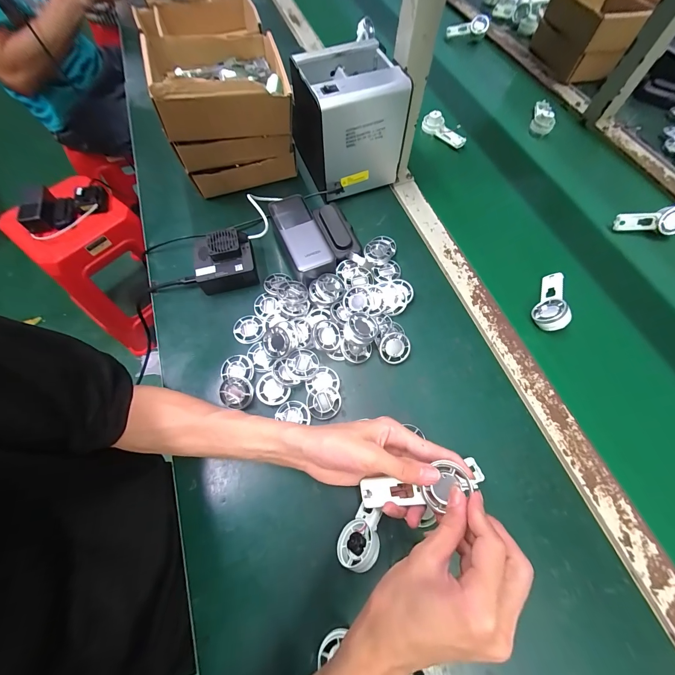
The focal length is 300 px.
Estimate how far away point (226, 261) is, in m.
0.401
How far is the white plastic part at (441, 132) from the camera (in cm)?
57.5
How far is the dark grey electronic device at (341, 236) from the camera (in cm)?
45.2
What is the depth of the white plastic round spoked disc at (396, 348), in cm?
37.3
